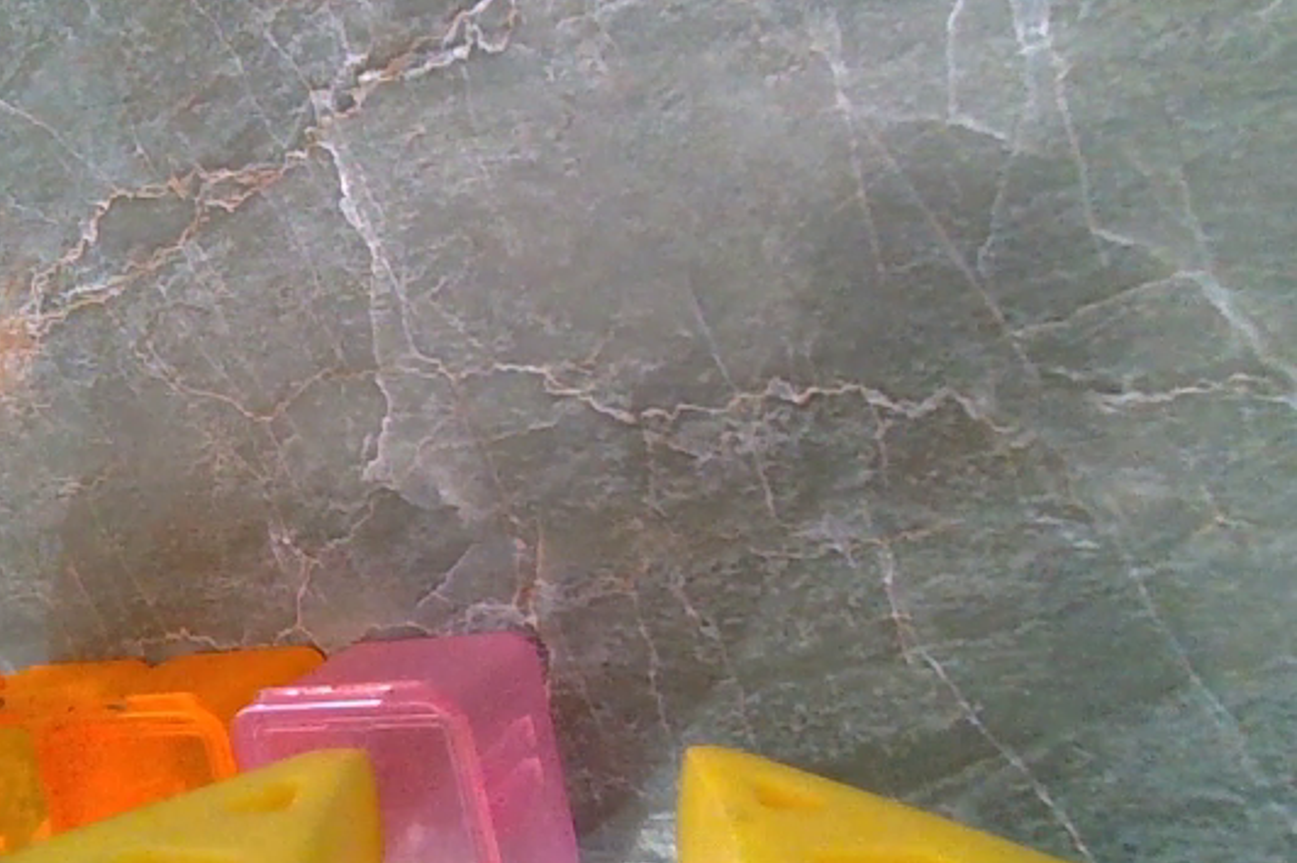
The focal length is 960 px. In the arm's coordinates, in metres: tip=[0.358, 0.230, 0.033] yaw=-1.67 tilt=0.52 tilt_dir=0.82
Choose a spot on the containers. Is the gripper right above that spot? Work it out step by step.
Containers: at (344, 713)
Where the gripper would land: (530, 791)
Gap right in the picture ≈ -0.016 m
Gap up in the picture ≈ 0.007 m
Picture right, in the arm's axes = (cos(yaw), sin(yaw)) = (cos(-1.67), sin(-1.67)) = (-0.099, -0.995)
Picture up, in the arm's axes = (-sin(yaw), cos(yaw)) = (0.995, -0.099)
Move = gap right * picture right + gap up * picture up = -0.016 * (-0.099, -0.995) + 0.007 * (0.995, -0.099) = (0.009, 0.015) m
Goal = tip + move = (0.358, 0.230) + (0.009, 0.015) = (0.367, 0.245) m
Distance to move = sqrt(0.009^2 + 0.015^2) = 0.017 m
Lined up (within 0.02 m)? 0.017 < 0.02, so yes
